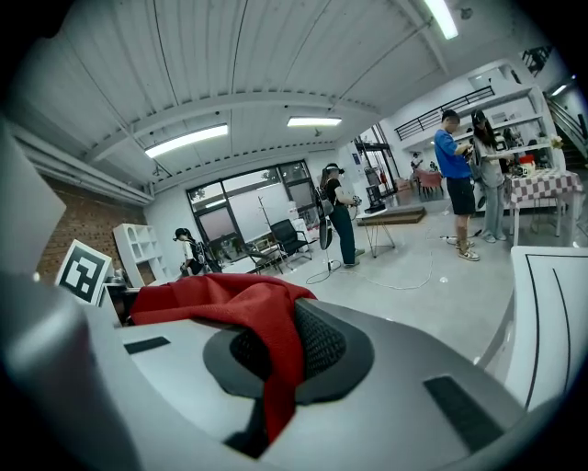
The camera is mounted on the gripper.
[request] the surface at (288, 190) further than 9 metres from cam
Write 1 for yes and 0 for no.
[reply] 0
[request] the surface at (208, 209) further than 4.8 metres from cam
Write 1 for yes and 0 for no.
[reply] 0
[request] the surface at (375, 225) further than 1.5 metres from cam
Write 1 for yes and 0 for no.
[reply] 1
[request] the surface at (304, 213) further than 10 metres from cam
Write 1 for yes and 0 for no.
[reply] 0
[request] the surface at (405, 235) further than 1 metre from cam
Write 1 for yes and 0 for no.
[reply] 1
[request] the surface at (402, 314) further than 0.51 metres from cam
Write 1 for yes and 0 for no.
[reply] 1
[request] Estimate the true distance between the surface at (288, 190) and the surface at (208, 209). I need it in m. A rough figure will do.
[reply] roughly 2.3 metres
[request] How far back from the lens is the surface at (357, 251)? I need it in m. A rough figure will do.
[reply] roughly 2.3 metres
